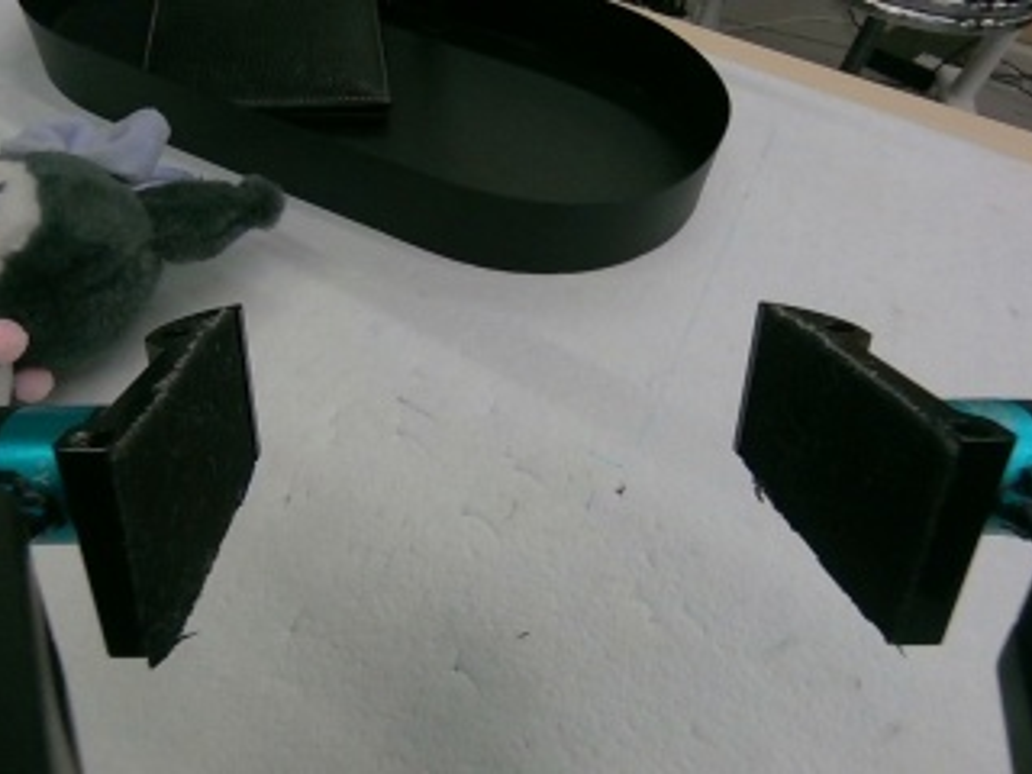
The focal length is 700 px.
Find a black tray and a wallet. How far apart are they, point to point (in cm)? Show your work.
Black tray: at (530, 166), depth ≈ 27.3 cm
Wallet: at (278, 56), depth ≈ 27.9 cm
Offset across the image ≈ 11.0 cm
Depth offset = 27.9 − 27.3 = 0.6 cm
Straight-line distance = √(offset across the image² + depth offset²) = √(11.0² + 0.6²) = 11.0 cm
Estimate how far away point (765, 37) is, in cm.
171.9
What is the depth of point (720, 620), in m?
0.17
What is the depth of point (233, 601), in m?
0.16
